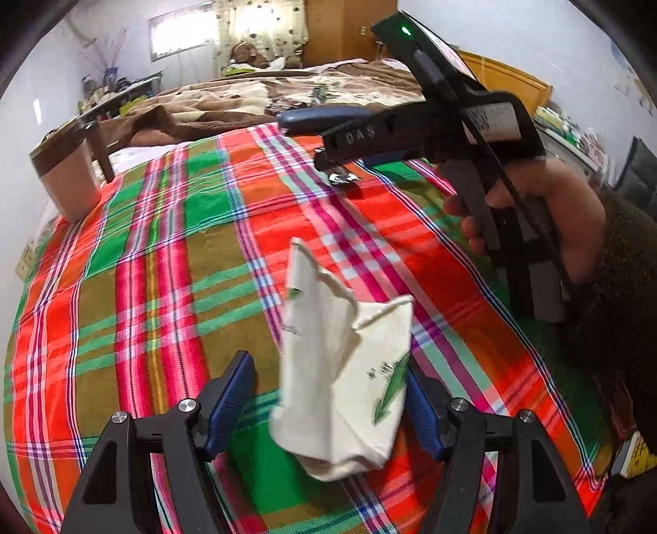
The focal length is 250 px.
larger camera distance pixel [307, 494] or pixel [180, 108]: pixel [180, 108]
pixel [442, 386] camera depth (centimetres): 8.6
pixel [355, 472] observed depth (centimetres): 7.7
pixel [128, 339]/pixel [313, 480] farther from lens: pixel [128, 339]
